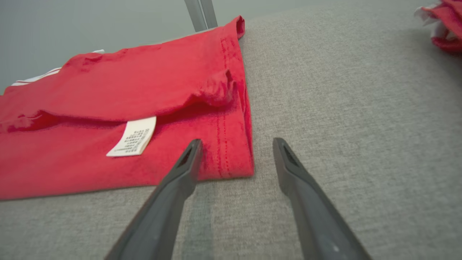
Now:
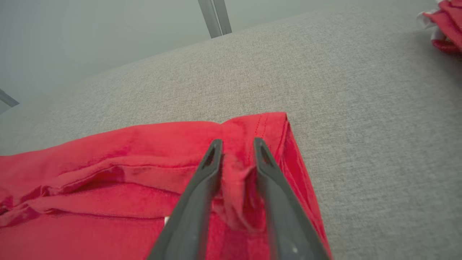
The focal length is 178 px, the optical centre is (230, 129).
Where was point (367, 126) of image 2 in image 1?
[363, 134]
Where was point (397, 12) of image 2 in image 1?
[391, 10]
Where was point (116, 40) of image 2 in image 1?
[93, 34]
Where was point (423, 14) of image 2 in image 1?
[422, 9]
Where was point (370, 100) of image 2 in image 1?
[366, 103]
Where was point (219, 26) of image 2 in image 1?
[206, 23]
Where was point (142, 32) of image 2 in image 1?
[122, 25]
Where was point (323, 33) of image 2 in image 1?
[312, 28]
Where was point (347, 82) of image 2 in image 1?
[339, 82]
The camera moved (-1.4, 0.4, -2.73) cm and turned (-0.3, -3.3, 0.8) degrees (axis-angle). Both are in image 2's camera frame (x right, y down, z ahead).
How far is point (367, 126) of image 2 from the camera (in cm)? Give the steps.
Match in image 1: (363, 134)
Lens distortion: small
Without the rotation = (363, 134) rotated by (0.3, 3.3, -0.8) degrees = (380, 131)
Shift in x = 380 - 367 = 13 px
Pixels from centre = 380 - 230 = 150 px
Depth = (focal length · move right - pixels from centre · move ahead) / shift = (178 · (-1.4) - 150 · (-2.73)) / 13 = (-249.2 - (-409.5)) / 13 = 160.3 / 13 = 12.3 cm
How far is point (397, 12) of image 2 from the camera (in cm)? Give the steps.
Match in image 1: (391, 10)
Lens distortion: too large to triangulate
Depth by eye ≈ 22.0 cm
